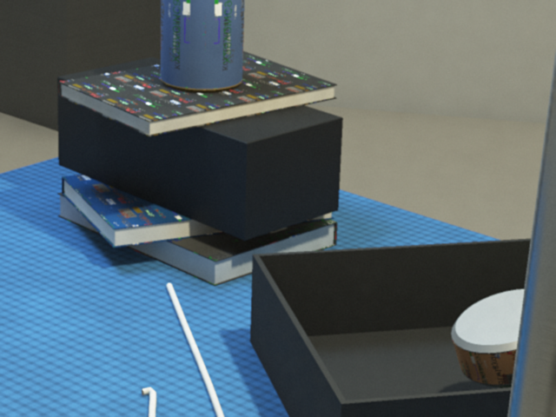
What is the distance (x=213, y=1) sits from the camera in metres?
1.44

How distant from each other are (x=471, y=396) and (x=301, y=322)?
0.27 m

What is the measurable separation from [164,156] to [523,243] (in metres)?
0.33

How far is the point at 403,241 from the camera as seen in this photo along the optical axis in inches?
60.71

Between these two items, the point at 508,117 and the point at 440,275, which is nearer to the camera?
the point at 440,275

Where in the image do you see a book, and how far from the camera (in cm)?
(185, 110), 141.8 cm

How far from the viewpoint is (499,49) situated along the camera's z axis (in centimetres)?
424.4

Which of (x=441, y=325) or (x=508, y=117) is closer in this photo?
(x=441, y=325)

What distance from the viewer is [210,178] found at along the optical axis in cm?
142.8

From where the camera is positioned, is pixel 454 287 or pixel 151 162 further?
pixel 151 162

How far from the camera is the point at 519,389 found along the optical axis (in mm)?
757

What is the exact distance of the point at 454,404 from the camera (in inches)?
42.50

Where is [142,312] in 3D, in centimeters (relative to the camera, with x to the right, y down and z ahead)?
(-11.1, 8.6, 136.9)

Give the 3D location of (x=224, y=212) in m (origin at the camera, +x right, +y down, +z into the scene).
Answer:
(-0.046, 0.003, 1.425)

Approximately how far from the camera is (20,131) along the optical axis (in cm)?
407.7

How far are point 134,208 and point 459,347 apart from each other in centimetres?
41.0

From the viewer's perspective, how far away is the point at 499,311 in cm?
119.5

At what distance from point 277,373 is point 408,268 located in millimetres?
161
